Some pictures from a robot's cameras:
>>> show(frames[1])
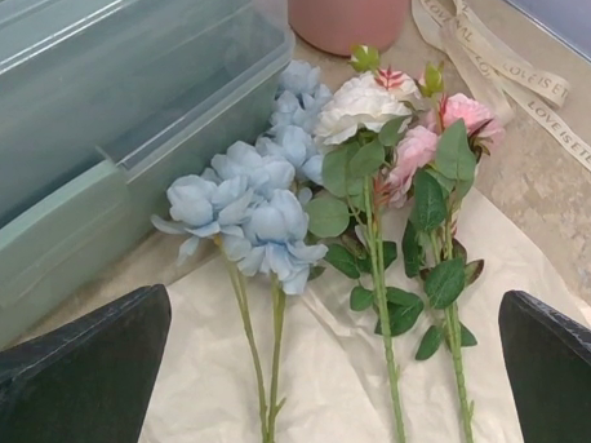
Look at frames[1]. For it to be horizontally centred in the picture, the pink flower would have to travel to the left.
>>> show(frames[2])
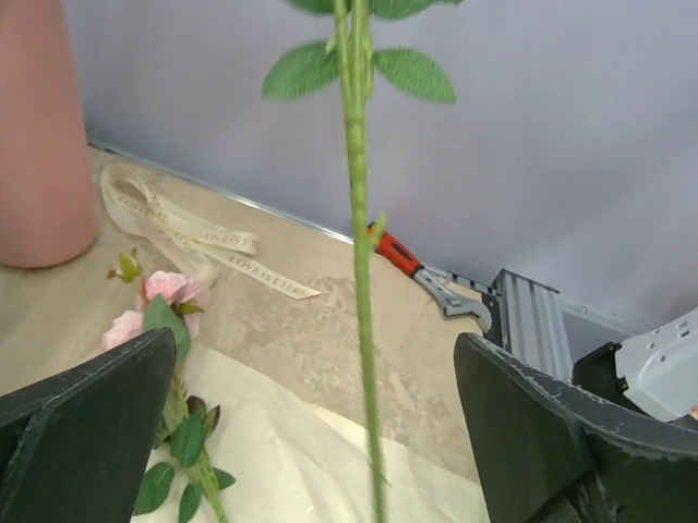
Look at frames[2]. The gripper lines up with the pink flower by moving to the left.
